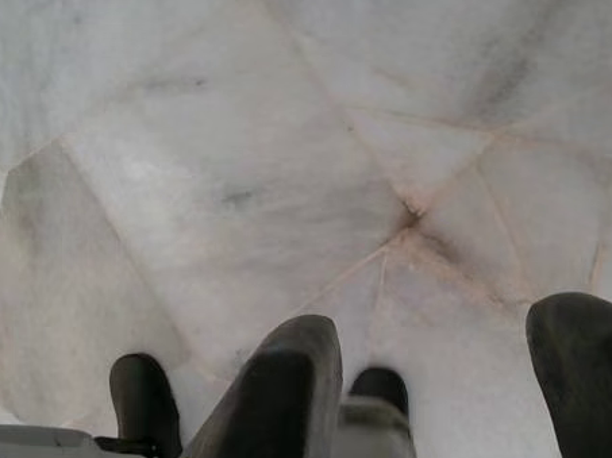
Q1. Can I get the width of the marble at (264, 200)? A rough figure will do. Don't use digits.
A1. Thirty-two centimetres

